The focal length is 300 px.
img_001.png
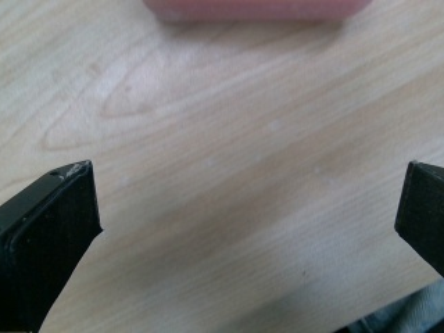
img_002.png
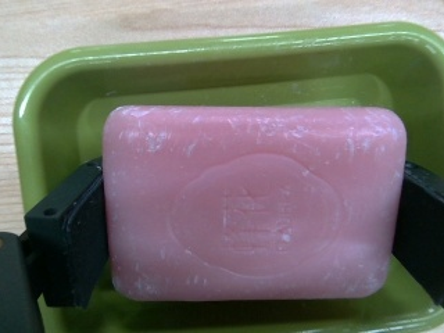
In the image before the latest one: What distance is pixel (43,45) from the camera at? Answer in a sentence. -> The depth is 11.4 cm.
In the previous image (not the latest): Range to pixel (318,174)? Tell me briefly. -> Looks like 11.9 cm.
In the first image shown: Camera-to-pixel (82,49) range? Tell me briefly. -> About 11.4 cm from the camera.
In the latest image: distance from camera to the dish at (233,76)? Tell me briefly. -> Roughly 9.6 cm from the viewpoint.
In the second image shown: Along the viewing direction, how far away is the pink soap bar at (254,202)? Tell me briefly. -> 7.3 cm or so.
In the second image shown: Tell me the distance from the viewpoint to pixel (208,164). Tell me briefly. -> 7.1 cm, roughly.
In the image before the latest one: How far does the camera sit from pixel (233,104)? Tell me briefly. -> Depth: 11.6 cm.
